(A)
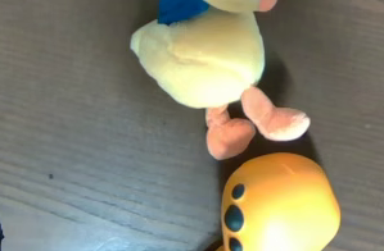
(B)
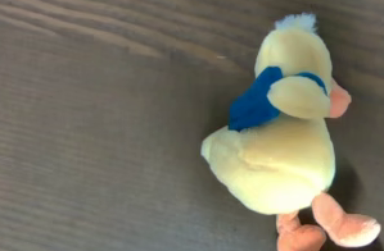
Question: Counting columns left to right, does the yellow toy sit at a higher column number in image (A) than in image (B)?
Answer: No

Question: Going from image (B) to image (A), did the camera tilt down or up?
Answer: Down

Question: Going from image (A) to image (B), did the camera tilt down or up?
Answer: Up

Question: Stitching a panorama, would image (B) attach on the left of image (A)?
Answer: Yes

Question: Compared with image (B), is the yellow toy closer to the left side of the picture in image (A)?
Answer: Yes

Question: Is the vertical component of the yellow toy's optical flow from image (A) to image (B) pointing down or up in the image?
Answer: Down

